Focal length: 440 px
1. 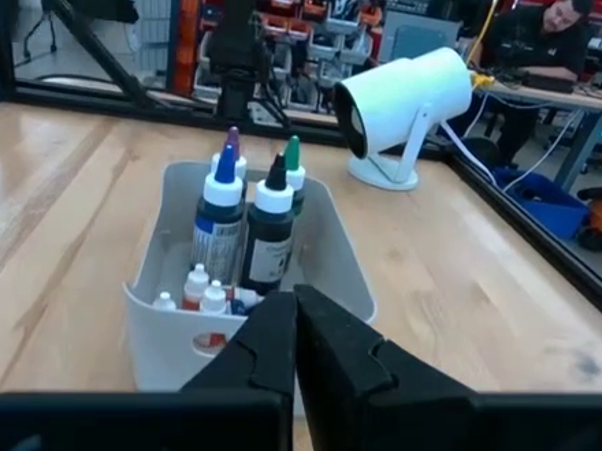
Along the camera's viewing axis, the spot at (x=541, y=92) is 2.434 m out.
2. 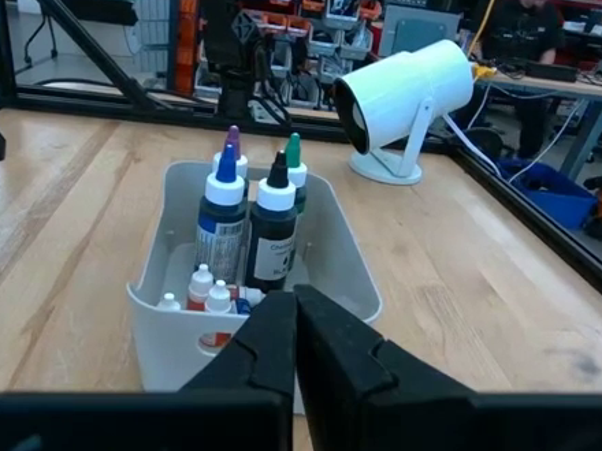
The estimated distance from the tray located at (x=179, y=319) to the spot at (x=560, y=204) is 2.773 m.
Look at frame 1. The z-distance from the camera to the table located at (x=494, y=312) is 0.423 m.
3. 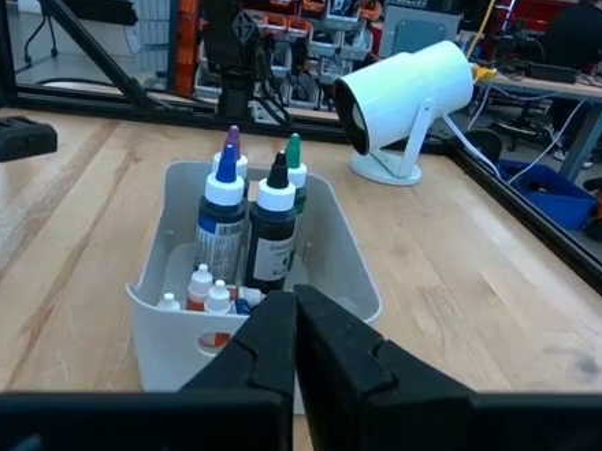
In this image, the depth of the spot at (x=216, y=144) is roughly 0.643 m.
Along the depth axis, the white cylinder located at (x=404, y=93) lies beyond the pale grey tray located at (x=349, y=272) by 0.252 m.
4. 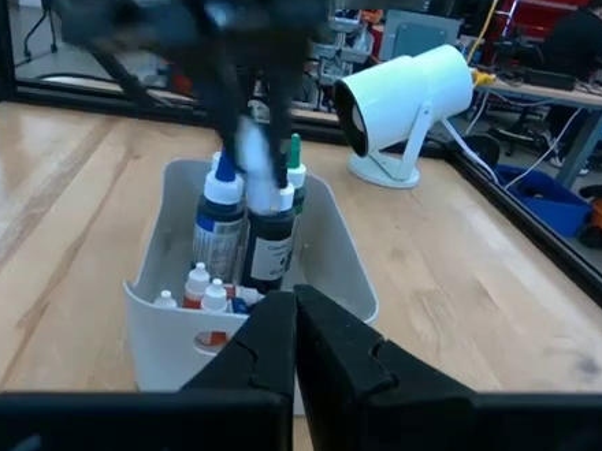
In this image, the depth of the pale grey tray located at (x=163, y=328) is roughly 0.220 m.
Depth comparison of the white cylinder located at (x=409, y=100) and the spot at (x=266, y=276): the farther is the white cylinder located at (x=409, y=100).
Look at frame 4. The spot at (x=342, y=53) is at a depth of 2.161 m.
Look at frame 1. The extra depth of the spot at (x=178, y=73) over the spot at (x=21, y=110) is 1.849 m.
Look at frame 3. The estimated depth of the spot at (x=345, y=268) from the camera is 0.316 m.
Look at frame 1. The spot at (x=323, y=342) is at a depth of 0.077 m.
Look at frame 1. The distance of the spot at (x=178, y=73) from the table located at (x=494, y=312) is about 2.418 m.
